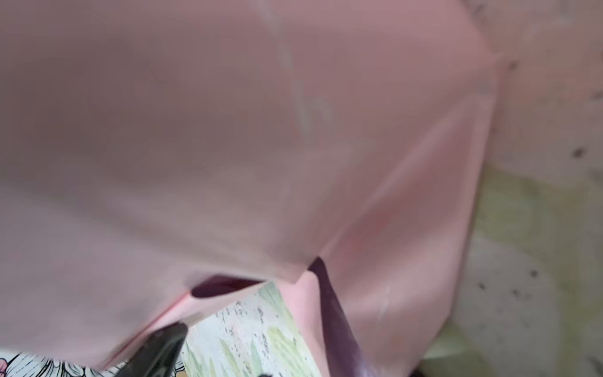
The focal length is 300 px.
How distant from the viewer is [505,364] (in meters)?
0.06

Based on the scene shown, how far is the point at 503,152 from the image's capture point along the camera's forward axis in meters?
0.06

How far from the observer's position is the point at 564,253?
0.05 m

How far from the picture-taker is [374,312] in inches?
3.36

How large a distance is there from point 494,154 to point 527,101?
10 millimetres

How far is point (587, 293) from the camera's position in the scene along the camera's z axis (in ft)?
0.15

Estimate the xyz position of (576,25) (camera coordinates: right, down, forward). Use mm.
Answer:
(43, -24, 44)

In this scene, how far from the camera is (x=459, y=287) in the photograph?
0.07 meters

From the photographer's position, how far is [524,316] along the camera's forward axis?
0.184 feet

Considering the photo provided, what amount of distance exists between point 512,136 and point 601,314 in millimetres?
34

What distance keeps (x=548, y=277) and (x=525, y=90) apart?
0.111 ft

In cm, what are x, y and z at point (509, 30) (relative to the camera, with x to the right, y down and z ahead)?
(3.8, -2.6, 5.2)

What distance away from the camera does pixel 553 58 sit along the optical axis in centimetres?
4.7

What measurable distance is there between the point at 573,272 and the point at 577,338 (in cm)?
1.3

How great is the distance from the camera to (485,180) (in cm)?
5.9

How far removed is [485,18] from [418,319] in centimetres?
6.8

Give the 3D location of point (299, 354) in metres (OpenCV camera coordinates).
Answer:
(-0.001, 0.082, 0.150)

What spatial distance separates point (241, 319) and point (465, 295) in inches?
7.27
